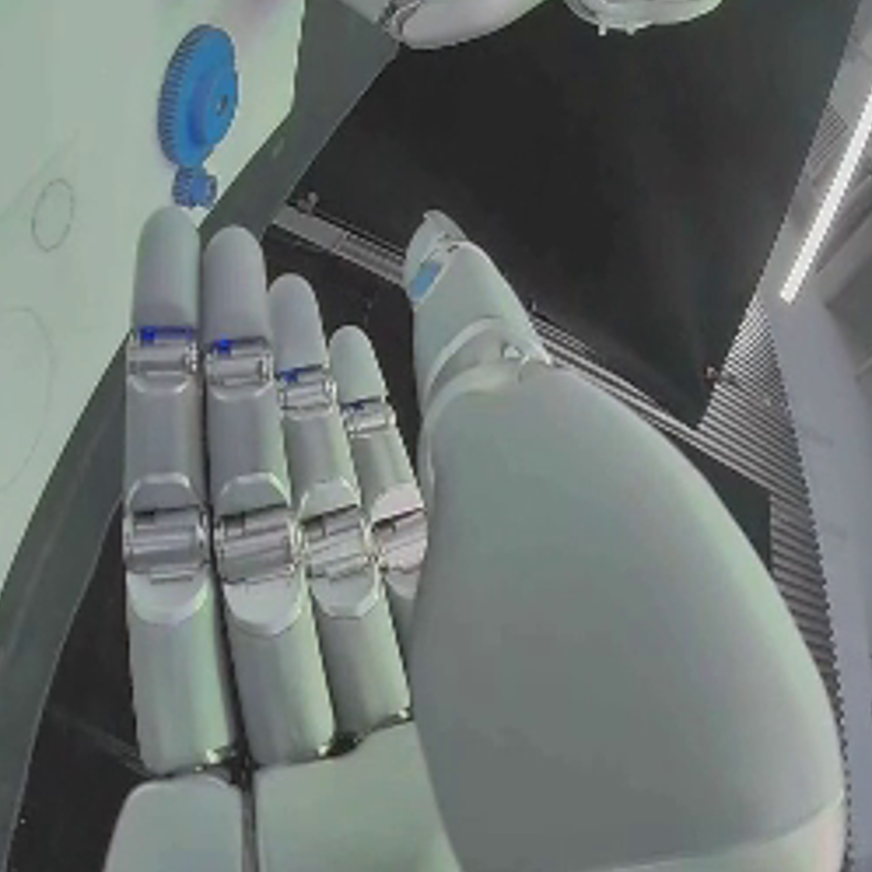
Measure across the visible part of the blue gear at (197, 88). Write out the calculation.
Actual size ≈ 6.0 cm
Endpoints: (197, 29), (197, 166)
Size in the image = 166 - 29 = 137 px
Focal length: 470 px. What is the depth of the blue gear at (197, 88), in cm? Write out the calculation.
Distance = focal length · actual size / size in the image = 470 · 6.0 / 137 = 20.6 cm
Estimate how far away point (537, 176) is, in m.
1.110
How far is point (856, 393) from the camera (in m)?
2.185
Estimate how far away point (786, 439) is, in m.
1.654
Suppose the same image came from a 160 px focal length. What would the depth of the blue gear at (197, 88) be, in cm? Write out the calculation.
Distance = focal length · actual size / size in the image = 160 · 6.0 / 137 = 7.0 cm
